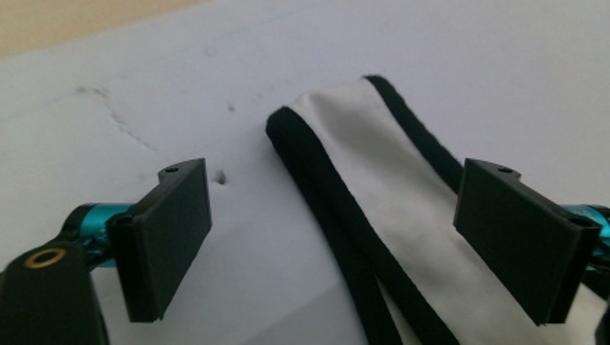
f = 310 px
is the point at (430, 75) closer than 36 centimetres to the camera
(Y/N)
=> Y
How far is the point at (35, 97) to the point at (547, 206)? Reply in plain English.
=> Around 17.0 centimetres.
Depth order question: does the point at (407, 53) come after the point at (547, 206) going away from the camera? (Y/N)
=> Y
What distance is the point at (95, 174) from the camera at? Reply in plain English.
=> About 10.9 centimetres from the camera.
